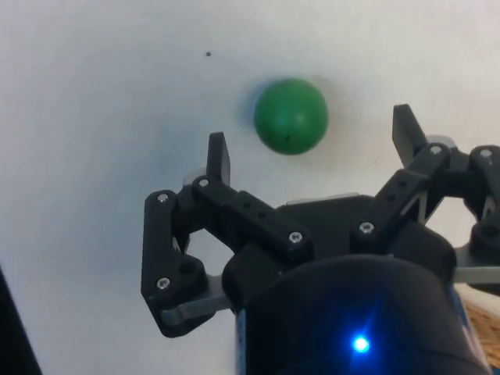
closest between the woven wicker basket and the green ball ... green ball
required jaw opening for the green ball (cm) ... 4.2
